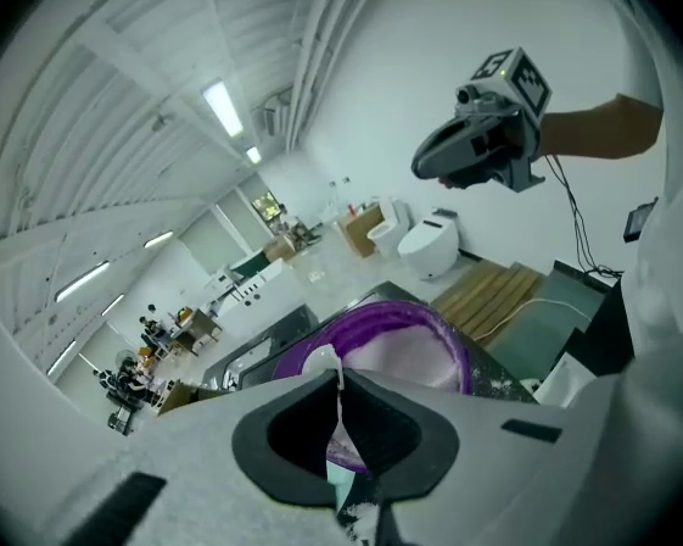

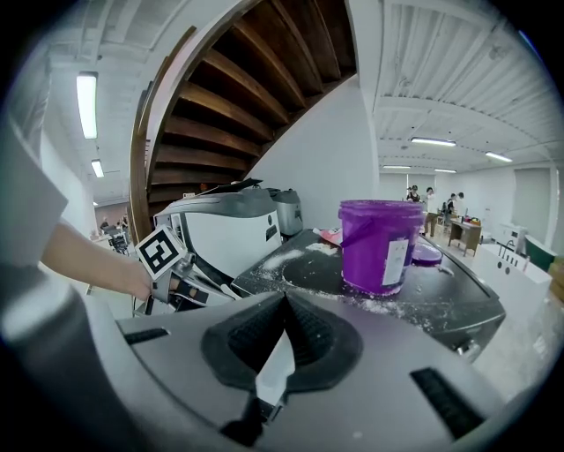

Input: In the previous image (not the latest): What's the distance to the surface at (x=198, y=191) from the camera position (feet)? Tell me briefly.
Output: 11.0 feet or so.
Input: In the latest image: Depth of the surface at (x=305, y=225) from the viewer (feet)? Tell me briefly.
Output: Its depth is about 5.6 feet.
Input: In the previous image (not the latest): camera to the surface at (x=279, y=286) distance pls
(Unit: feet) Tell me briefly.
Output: 9.1 feet, roughly.
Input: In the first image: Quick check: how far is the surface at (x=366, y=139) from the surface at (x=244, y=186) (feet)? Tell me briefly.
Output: About 12.6 feet.
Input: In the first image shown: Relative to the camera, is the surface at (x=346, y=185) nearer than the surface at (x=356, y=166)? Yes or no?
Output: no
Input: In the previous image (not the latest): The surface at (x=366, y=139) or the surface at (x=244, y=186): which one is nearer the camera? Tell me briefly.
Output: The nearer one is the surface at (x=366, y=139).
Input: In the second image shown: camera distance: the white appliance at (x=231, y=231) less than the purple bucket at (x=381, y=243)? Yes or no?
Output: no
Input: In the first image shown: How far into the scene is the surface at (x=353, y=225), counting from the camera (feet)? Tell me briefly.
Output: About 8.8 feet from the camera.
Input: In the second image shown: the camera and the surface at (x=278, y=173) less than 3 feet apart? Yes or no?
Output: no
